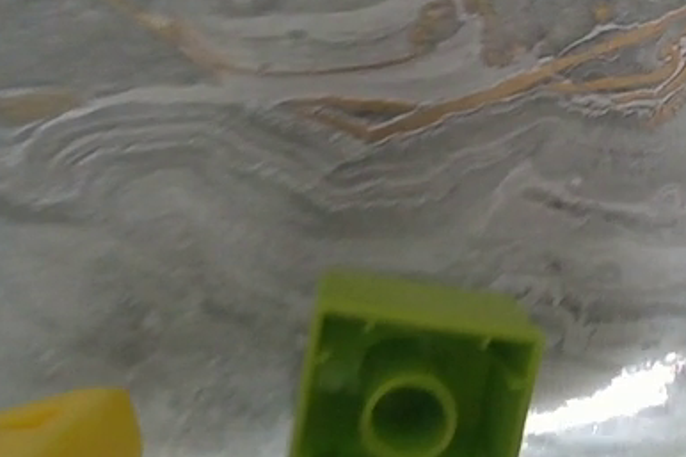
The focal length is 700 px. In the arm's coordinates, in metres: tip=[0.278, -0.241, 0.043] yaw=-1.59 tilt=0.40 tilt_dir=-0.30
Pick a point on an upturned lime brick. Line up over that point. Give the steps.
Upturned lime brick: pixel (407, 409)
Where the gripper would land: (427, 411)
Gap right in the picture ≈ -0.002 m
Gap up in the picture ≈ -0.002 m
Picture right, in the arm's axes = (cos(yaw), sin(yaw)) = (cos(-1.59), sin(-1.59)) = (-0.019, -1.000)
Picture up, in the arm's axes = (-sin(yaw), cos(yaw)) = (1.000, -0.019)
Move = gap right · picture right + gap up · picture up = -0.002 · (-0.019, -1.000) + (-0.002) · (1.000, -0.019) = (-0.002, 0.002) m
New position = tip + move = (0.278, -0.241) + (-0.002, 0.002) = (0.276, -0.239) m
Length of the move = √((-0.002)² + 0.002²) = 0.003 m
Lined up to begin with (within 0.02 m)? 0.003 < 0.02, so yes
